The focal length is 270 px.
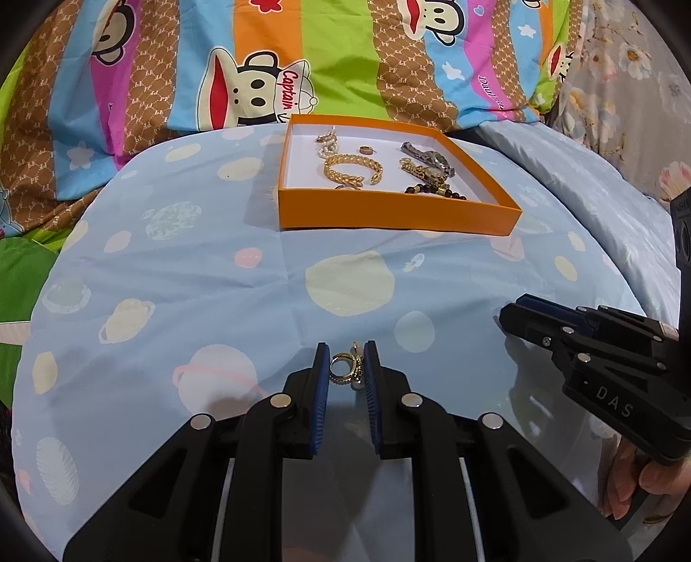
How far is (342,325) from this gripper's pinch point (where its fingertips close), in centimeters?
1.6

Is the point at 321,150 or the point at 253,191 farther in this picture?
the point at 321,150

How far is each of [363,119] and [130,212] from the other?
0.988 ft

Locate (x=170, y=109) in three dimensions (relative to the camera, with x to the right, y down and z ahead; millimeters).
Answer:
(-309, -302, 320)

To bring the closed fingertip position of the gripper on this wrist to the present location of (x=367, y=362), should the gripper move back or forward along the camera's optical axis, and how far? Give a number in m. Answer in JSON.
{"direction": "back", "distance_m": 0.025}

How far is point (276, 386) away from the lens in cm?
11.7

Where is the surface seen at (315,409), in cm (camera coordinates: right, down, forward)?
(-1.0, 4.1, 7.8)

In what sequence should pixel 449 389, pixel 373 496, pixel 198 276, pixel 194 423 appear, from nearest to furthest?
pixel 194 423
pixel 373 496
pixel 449 389
pixel 198 276

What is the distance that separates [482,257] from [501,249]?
30mm

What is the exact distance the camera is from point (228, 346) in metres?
0.13

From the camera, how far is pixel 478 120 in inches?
17.15

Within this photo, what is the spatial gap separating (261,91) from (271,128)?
0.12 m

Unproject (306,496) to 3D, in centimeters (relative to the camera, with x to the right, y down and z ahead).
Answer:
(-1.7, 9.2, 8.5)

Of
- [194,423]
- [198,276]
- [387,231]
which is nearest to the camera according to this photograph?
[194,423]

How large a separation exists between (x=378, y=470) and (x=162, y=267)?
0.588ft

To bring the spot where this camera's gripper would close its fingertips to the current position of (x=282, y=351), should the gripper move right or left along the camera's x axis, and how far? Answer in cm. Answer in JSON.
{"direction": "left", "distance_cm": 3.2}

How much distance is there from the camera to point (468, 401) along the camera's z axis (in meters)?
0.12

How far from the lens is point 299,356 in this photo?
0.13 metres

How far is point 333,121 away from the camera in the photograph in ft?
1.00

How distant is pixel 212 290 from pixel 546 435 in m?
0.22

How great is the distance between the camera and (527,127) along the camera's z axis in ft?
1.80

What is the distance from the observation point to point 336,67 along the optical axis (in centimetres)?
38.2

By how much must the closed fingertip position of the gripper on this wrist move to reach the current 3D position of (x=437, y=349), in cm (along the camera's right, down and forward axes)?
(5.1, 0.3, 0.7)

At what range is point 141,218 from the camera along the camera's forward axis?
7.19 inches

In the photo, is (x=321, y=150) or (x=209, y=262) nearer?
(x=209, y=262)

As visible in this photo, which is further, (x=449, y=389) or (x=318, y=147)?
(x=318, y=147)

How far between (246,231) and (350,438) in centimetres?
15.2
